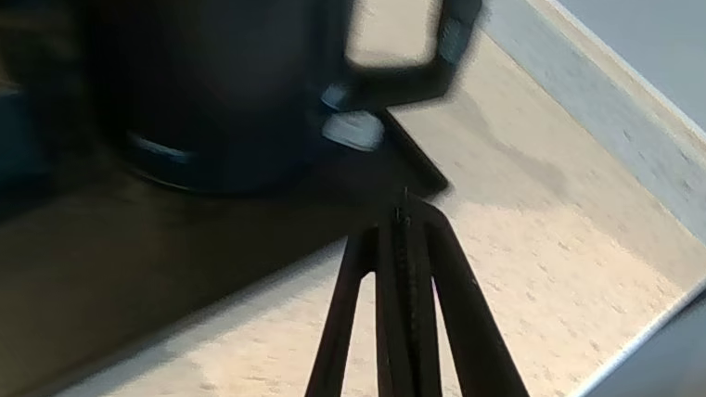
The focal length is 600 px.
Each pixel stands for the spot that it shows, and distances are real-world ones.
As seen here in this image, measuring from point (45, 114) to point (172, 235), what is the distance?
94 mm

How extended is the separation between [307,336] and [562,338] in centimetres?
14.0

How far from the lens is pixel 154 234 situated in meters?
0.295

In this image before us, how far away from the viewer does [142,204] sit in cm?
30.1

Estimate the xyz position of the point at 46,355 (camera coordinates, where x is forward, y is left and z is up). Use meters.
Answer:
(0.251, 0.131, -0.067)

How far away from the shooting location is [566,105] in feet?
1.381

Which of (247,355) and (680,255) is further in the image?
(680,255)

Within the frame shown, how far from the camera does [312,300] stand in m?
0.297

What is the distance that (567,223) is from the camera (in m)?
0.366

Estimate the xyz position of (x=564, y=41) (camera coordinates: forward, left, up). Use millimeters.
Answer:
(408, -141, 104)

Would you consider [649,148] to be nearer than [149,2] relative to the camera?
No

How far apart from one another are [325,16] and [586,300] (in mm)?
212

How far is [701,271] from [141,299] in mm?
322

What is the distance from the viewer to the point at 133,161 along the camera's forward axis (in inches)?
12.05

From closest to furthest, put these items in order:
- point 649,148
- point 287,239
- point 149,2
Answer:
1. point 149,2
2. point 287,239
3. point 649,148

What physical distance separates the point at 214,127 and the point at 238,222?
0.175ft

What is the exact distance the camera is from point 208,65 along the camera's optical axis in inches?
9.98

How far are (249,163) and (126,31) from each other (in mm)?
83

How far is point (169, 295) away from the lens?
0.278 meters

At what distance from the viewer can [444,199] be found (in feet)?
1.174

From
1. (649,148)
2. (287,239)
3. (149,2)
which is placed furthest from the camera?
(649,148)

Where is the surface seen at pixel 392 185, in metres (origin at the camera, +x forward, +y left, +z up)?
(0.346, -0.023, 0.007)

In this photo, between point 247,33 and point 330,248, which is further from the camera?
point 330,248
